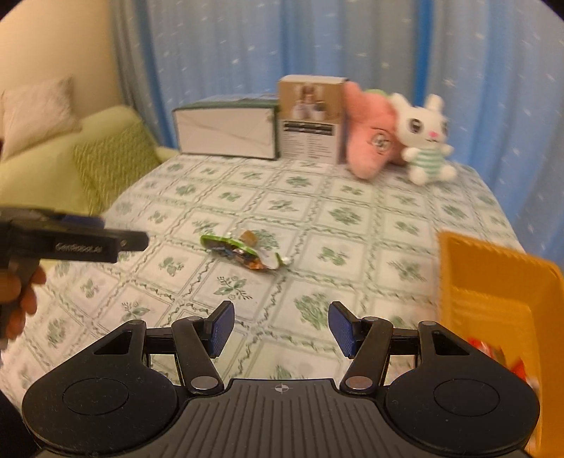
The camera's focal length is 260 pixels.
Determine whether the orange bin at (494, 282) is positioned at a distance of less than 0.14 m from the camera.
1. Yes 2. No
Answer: 2.
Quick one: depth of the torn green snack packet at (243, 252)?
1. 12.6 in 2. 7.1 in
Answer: 1.
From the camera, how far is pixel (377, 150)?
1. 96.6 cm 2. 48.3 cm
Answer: 2.
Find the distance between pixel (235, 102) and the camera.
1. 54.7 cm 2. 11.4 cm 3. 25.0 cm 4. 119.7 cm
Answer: 1.
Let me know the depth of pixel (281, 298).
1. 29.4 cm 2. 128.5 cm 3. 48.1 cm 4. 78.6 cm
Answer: 1.
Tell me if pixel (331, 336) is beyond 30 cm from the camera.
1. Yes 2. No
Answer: 2.
